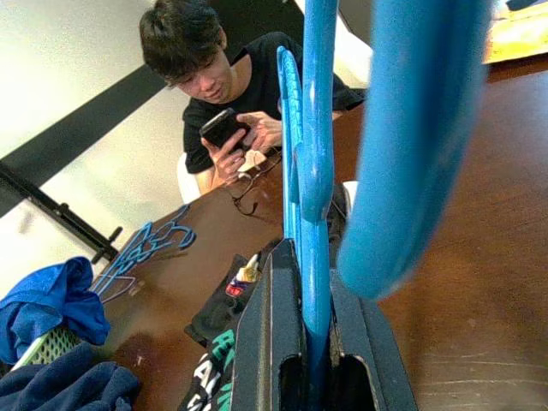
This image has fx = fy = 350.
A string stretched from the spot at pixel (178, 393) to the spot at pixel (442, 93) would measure 14.4 inches.
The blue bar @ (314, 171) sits 2.7 inches from the camera.
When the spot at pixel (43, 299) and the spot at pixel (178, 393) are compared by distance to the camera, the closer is the spot at pixel (178, 393).
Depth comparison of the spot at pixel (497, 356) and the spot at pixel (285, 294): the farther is the spot at pixel (497, 356).
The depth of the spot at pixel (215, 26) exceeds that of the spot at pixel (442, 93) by 28.4 inches.
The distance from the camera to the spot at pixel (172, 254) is 26.3 inches.
